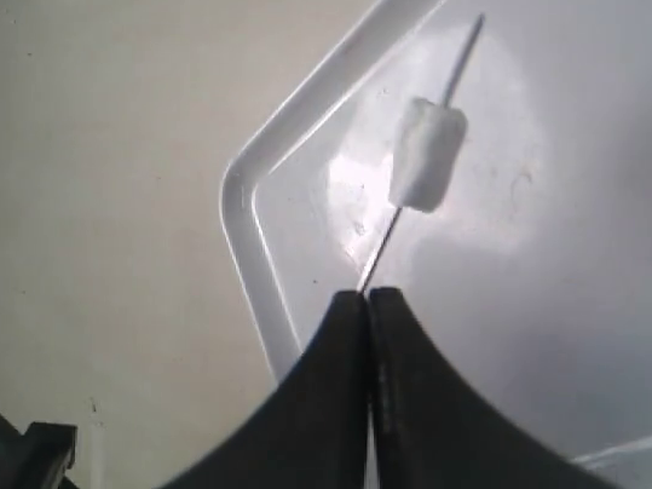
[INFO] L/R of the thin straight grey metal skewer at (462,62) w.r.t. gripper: Right
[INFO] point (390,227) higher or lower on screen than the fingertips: Higher
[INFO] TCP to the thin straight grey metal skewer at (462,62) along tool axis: 0.123 metres
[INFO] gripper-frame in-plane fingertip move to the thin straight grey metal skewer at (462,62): Right: 0.037 metres and up: 0.035 metres
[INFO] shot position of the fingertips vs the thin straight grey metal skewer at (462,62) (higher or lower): Lower
